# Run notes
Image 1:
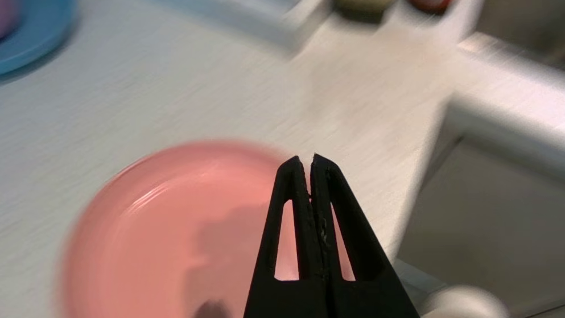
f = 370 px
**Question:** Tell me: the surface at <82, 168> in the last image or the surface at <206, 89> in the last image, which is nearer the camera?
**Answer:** The closer one is the surface at <82, 168> in the last image.

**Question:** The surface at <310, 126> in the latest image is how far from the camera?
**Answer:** That's 34.0 cm.

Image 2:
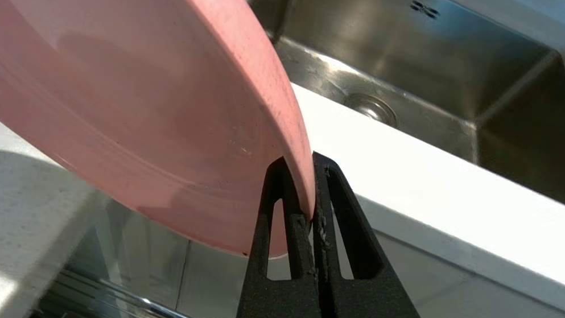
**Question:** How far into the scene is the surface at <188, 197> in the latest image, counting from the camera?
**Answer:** About 19.6 cm.

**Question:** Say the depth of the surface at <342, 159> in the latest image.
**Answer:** It's 34.5 cm away.

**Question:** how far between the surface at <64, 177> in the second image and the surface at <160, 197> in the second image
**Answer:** Roughly 12.0 cm in a straight line.

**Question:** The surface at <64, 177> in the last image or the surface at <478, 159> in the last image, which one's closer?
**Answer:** Pretty sure it's the surface at <64, 177> in the last image.

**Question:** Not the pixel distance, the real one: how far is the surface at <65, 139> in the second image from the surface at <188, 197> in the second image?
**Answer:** I get 7.2 cm.

